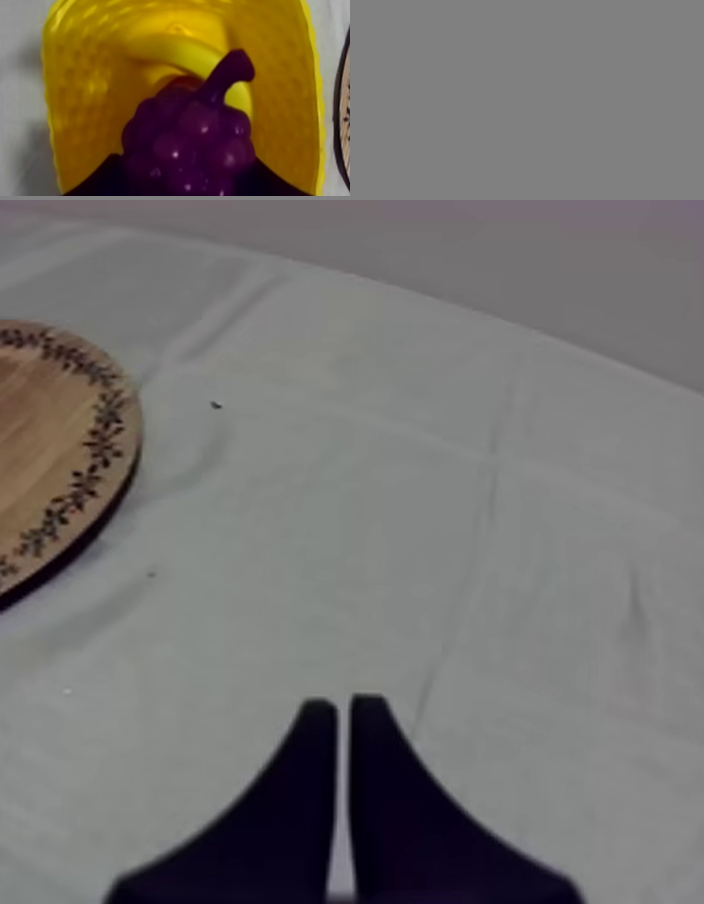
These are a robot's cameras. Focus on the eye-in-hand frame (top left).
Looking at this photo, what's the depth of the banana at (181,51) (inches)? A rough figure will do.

10 inches.

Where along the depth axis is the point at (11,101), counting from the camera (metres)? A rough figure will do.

0.30 metres.

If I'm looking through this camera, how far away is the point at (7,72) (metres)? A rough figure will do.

0.30 metres.

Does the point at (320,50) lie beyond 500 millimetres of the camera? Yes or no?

No.

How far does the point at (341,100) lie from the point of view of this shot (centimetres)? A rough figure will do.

26 centimetres.

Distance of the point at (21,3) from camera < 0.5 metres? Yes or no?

Yes.

